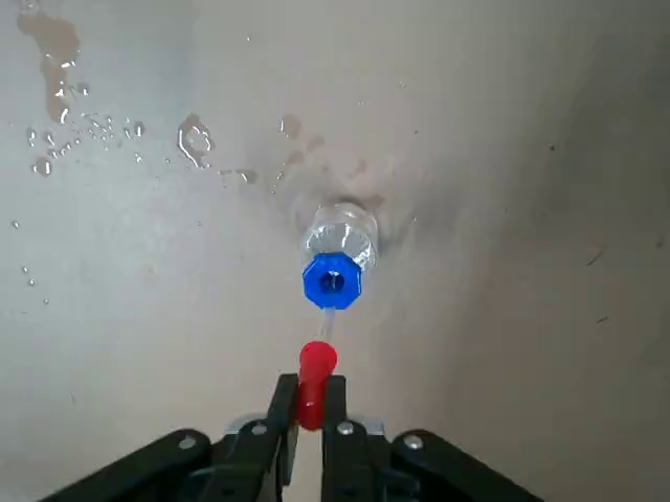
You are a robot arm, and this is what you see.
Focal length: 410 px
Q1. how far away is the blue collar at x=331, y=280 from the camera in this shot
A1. I'd estimate 248 millimeters.

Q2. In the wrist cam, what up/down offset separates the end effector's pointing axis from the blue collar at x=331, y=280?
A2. 27 millimeters up relative to the gripper axis.

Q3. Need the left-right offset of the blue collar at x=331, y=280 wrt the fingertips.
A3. Probably 5 millimeters right.

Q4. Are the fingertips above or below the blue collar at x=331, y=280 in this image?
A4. The fingertips appear below the blue collar at x=331, y=280 in the image.

